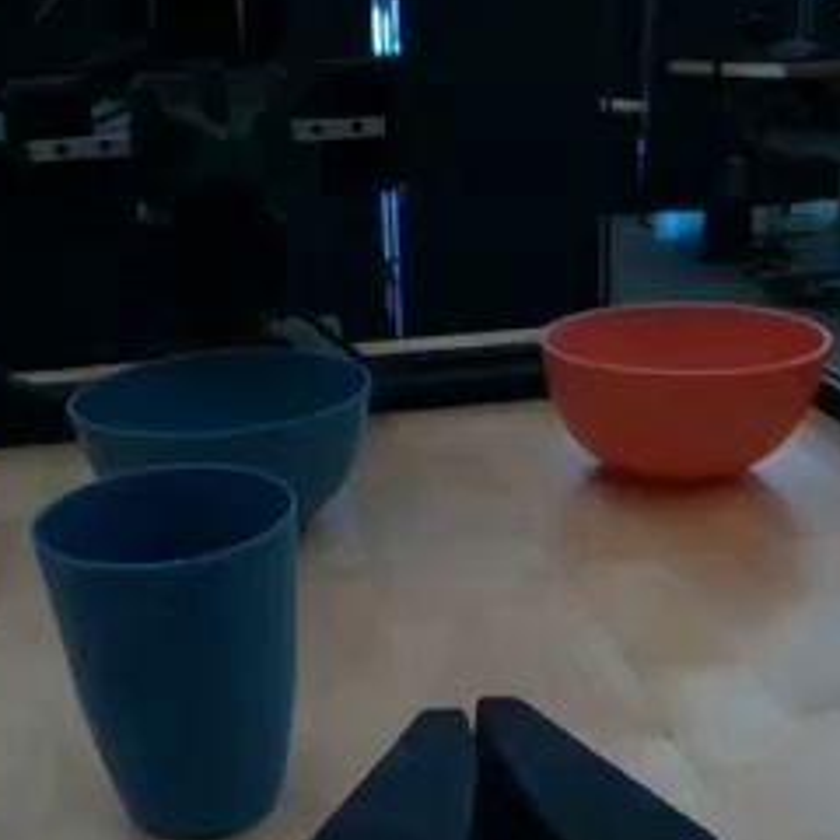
Could you tell me the width of the small cup seen at 190,733? Tell me briefly. -> It's about 0.063 metres across.
The small cup seen at 190,733 — depth? Tell me briefly. -> Somewhere near 0.326 metres.
how long is the thing, the small cup seen at 190,733
Tell me briefly. -> It measures roughly 0.114 metres.
